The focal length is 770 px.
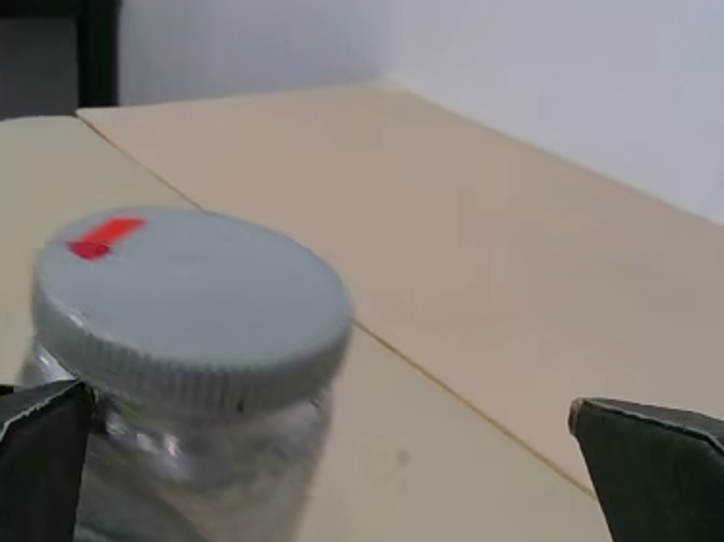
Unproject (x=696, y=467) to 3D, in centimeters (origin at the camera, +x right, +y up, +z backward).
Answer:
(3.3, -2.0, -7.8)

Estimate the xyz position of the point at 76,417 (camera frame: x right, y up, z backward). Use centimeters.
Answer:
(-3.5, -1.8, -8.9)

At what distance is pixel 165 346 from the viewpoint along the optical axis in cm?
10.6

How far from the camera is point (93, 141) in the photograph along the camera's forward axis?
625 millimetres

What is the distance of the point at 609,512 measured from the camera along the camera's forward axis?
3.76 inches

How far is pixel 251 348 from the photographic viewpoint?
108 mm

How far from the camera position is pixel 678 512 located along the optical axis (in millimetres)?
80

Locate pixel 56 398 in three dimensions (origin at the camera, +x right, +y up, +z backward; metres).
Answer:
(-0.035, -0.015, -0.084)

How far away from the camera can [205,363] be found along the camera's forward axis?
0.104 metres

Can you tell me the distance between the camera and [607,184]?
0.720 meters

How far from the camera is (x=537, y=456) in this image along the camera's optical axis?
0.354 metres

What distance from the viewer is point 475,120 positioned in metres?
0.819
